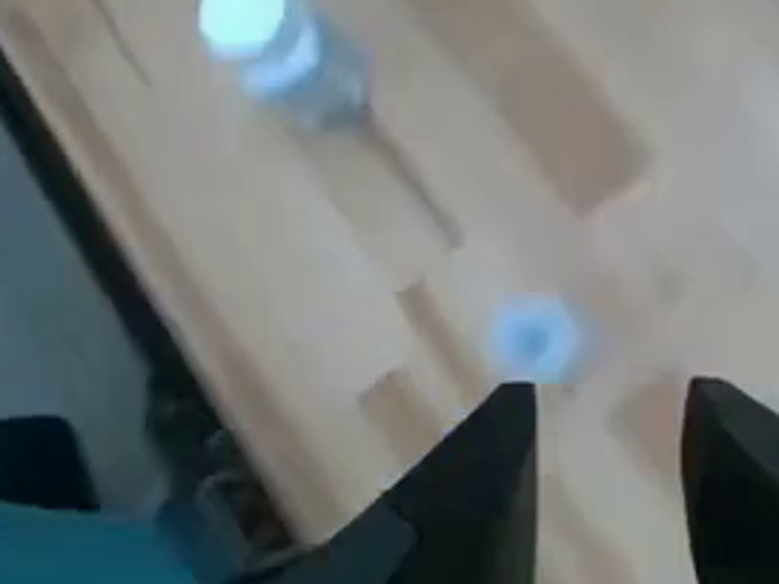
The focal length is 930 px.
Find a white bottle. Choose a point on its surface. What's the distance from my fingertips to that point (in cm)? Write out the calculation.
Where the fingertips would meet: at (611, 420), depth ≈ 10.9 cm
White bottle: at (267, 32), depth ≈ 37.2 cm
Forward = object depth - fingertip depth = 37.2 - 10.9 = 26.3 cm
Right of the fingertips ≈ -11.2 cm
Down from the fingertips ≈ -11.0 cm
Total distance = √(forward² + right² + down²) = √(26.3² + (-11.2)² + (-11.0)²) = 30.6 cm
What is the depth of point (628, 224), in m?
0.41
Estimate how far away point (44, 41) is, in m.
0.49
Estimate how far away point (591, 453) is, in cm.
39.9
